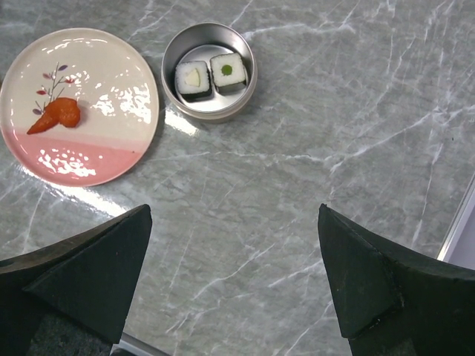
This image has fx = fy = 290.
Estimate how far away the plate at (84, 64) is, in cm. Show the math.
Physical size ≈ 20.8 cm
Edge pixels: (79, 28), (79, 185)
Size in the image = 185 - 28 = 157 px
Distance = focal length × physical size / size in the image = 290 × 20.8 / 157 = 38.4 cm
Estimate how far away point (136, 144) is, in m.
0.382
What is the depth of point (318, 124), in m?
0.399
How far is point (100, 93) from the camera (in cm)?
38.4
